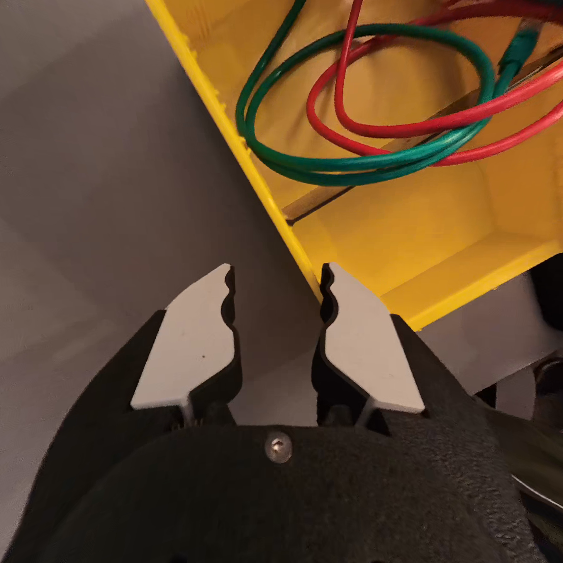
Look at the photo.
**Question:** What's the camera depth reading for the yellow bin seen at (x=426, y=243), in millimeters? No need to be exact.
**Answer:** 240

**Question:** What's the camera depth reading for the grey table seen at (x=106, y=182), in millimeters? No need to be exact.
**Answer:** 188

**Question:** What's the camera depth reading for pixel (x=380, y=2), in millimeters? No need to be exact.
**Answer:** 173

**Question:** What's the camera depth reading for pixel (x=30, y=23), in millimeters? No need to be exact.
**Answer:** 153

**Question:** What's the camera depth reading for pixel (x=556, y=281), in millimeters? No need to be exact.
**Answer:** 257

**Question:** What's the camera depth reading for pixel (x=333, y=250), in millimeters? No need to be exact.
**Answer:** 231

